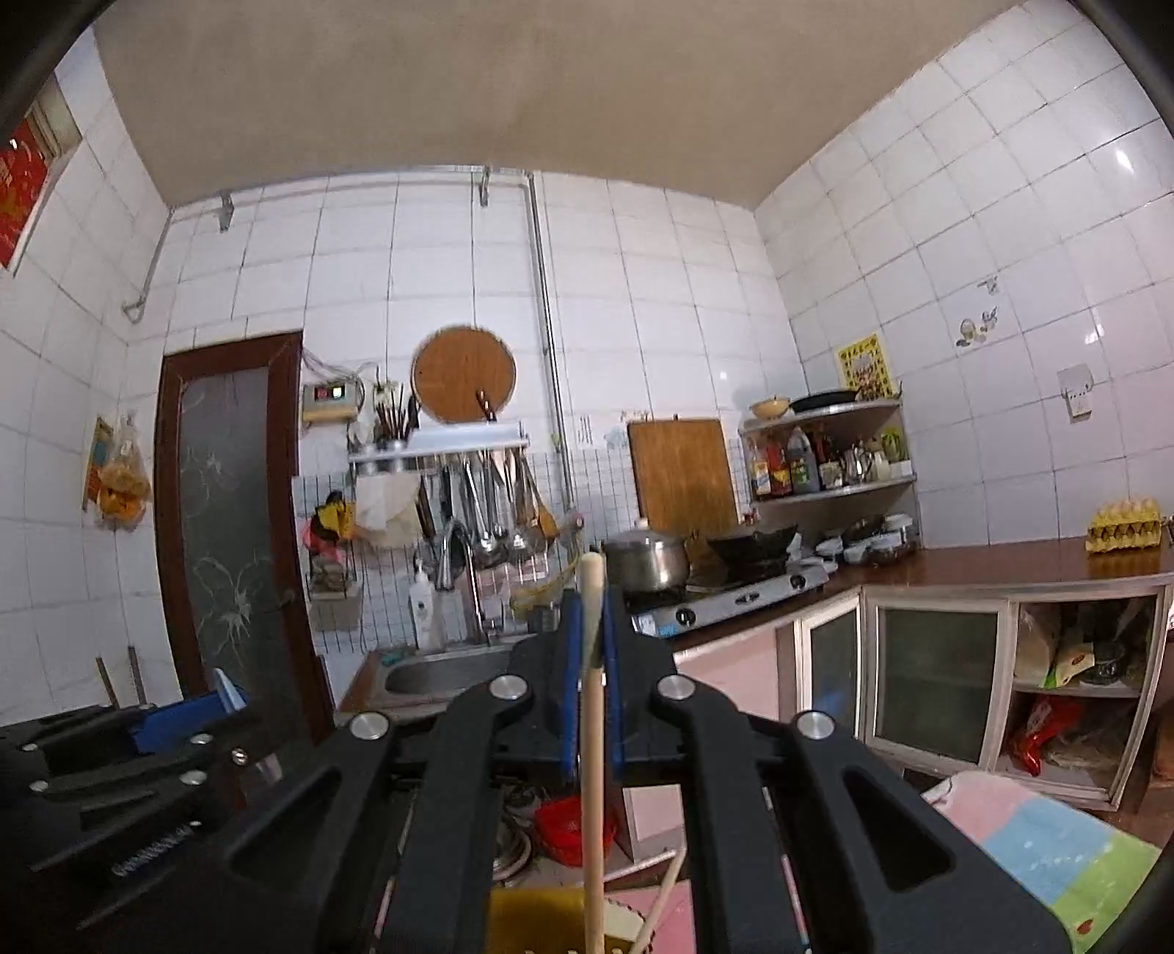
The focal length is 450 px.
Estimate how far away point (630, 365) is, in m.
1.758
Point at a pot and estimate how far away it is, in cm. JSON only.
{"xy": [646, 561], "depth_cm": 122.6}
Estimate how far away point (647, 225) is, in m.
1.915
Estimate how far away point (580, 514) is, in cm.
150.6
